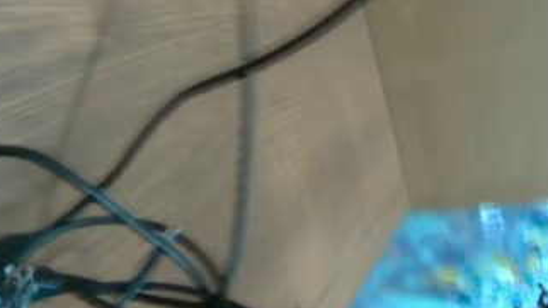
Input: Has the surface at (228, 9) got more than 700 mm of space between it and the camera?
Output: Nope.
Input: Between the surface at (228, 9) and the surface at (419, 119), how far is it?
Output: I'd say 444 mm.
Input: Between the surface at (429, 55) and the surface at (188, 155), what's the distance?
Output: I'd say 507 mm.
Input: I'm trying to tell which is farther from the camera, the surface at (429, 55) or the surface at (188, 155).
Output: The surface at (429, 55), by depth.
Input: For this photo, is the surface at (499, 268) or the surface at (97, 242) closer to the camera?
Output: Looks like the surface at (97, 242).
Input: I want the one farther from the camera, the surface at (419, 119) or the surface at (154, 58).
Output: It's the surface at (419, 119).
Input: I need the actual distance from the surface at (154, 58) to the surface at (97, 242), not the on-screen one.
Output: It comes to 145 mm.
